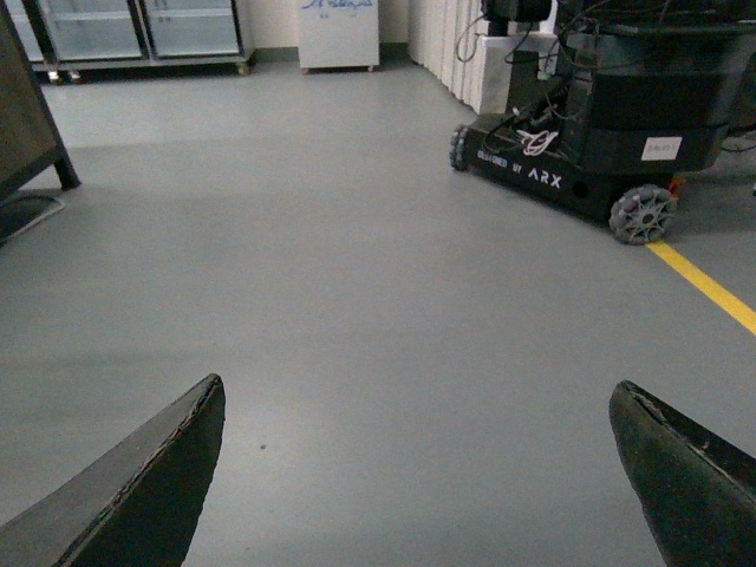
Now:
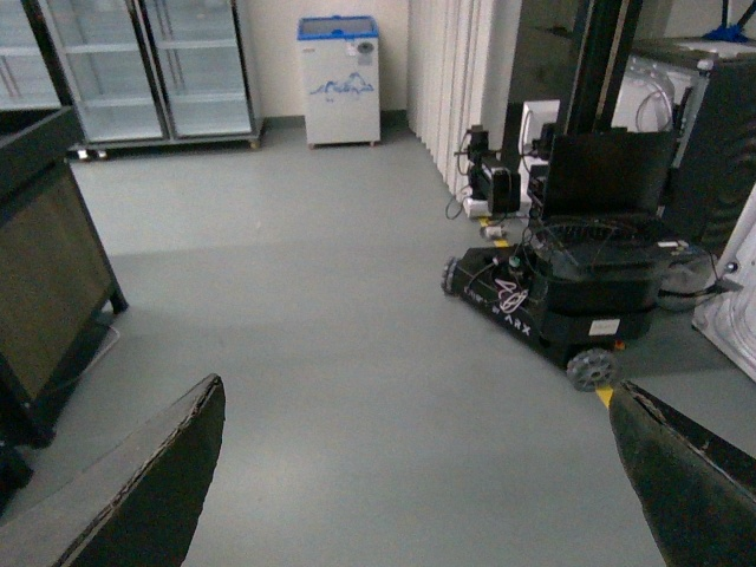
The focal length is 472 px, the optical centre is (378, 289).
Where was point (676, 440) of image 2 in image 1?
on the gripper
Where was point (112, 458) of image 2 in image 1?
on the gripper
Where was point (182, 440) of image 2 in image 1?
on the gripper
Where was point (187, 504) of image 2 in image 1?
on the gripper
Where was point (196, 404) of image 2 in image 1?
on the gripper
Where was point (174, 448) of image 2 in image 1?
on the gripper
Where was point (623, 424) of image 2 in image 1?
on the gripper
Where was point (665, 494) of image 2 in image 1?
on the gripper
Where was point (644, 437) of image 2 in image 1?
on the gripper
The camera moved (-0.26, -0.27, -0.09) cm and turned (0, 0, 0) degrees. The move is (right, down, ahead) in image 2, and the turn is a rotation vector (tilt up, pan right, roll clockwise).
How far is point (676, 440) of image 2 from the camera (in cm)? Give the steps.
In image 1: it moves with the camera, so can't triangulate
Depth ~ 8.0 cm
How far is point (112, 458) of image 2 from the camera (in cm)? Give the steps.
In image 1: it moves with the camera, so can't triangulate
Depth ~ 7.3 cm
